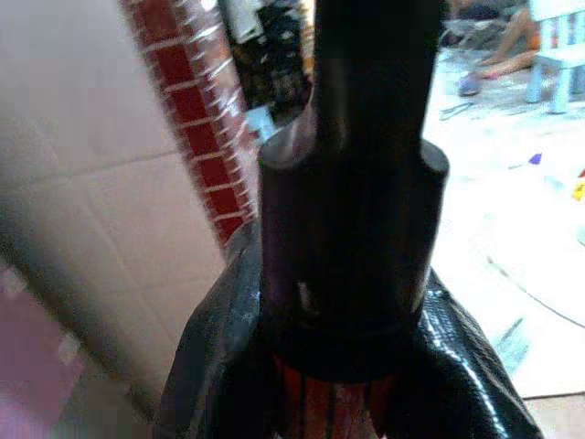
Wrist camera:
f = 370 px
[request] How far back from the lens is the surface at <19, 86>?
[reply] Approximately 493 mm
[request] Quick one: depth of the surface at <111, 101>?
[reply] Approximately 495 mm
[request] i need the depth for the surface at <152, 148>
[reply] Approximately 526 mm
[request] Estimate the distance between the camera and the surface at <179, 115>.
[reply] Approximately 494 mm
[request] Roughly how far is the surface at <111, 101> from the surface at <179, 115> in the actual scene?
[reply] Approximately 94 mm
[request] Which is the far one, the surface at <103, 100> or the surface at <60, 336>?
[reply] The surface at <60, 336>
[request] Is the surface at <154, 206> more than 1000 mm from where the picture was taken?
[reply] No
